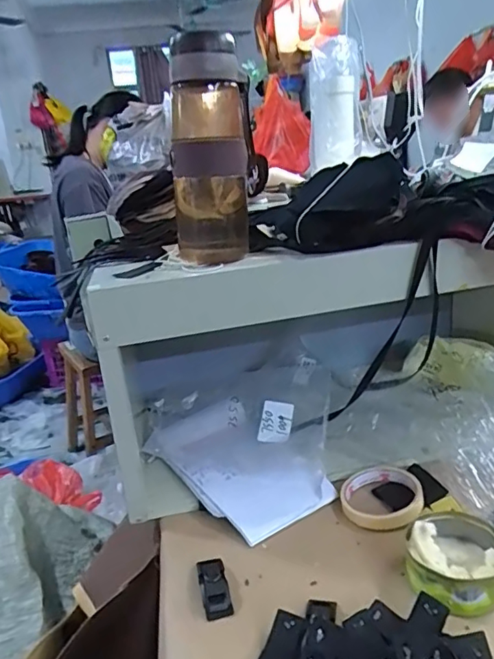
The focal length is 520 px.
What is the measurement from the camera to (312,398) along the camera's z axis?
733 millimetres

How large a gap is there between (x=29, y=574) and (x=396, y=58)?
2.307 m

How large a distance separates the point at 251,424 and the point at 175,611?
0.876ft

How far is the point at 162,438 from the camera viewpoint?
685 millimetres

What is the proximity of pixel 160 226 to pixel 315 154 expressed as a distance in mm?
688

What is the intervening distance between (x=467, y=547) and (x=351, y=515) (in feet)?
0.389

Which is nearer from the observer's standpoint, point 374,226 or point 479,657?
point 479,657

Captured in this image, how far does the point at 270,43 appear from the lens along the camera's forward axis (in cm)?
250.5

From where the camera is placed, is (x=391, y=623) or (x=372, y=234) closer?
(x=391, y=623)

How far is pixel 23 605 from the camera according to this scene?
32.65 inches

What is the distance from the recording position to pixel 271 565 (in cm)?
52.1

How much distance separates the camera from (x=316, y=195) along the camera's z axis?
0.610m

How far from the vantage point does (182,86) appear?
1.844ft

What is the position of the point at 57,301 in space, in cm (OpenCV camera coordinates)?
(-95.0, -13.9, 262.7)

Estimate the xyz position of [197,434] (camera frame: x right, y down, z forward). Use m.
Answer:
(-0.067, 0.143, 0.715)

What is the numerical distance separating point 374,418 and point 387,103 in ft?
6.362

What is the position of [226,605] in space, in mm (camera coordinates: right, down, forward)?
(-19, 250, 474)

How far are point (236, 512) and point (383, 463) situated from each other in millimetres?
193

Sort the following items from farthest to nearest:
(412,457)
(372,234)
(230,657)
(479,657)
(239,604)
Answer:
1. (412,457)
2. (372,234)
3. (239,604)
4. (230,657)
5. (479,657)

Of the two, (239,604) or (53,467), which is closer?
(239,604)

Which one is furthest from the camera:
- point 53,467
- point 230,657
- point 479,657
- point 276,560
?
point 53,467

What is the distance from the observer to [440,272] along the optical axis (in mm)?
584

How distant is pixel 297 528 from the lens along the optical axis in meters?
0.563
